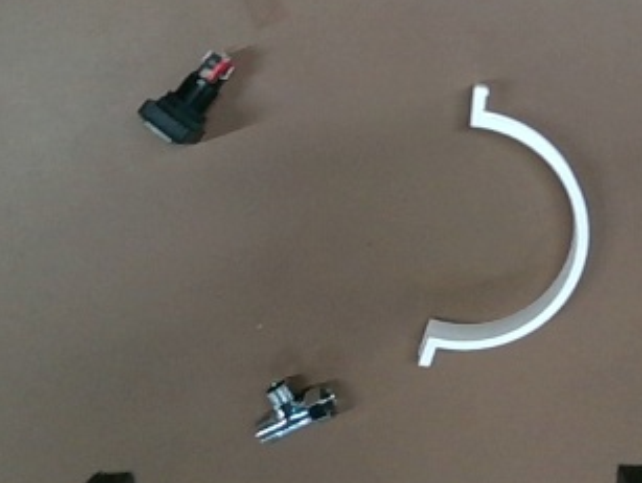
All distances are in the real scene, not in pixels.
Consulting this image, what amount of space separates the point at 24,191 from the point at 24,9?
0.123 m

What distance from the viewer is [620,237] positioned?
51.6cm

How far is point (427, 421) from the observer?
580 millimetres

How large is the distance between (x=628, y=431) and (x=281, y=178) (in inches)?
11.75

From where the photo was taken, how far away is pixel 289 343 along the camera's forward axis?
1.908 feet

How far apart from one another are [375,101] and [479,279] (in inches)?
5.45

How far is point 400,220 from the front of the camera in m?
0.541

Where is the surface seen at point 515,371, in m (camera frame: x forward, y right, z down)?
(0.557, 0.135, 0.090)

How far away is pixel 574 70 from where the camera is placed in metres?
0.491

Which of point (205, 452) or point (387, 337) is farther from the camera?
point (205, 452)

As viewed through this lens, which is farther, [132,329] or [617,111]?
[132,329]

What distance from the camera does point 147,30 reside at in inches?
21.06

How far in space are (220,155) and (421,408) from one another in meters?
0.224

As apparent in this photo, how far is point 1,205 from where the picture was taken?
59.1 centimetres

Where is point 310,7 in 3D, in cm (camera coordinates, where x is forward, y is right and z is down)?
(51.1, -0.6, -14.9)

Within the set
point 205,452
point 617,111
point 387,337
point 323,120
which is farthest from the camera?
point 205,452

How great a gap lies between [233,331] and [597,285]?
253mm

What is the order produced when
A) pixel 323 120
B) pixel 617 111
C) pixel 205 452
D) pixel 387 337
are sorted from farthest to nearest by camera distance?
pixel 205 452, pixel 387 337, pixel 323 120, pixel 617 111

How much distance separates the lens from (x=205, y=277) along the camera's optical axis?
0.578 meters

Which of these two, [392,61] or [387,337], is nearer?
[392,61]

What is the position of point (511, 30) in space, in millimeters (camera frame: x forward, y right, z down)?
(491, 119, -133)

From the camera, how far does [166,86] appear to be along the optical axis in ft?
1.784

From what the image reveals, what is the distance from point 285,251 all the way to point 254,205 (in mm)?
38
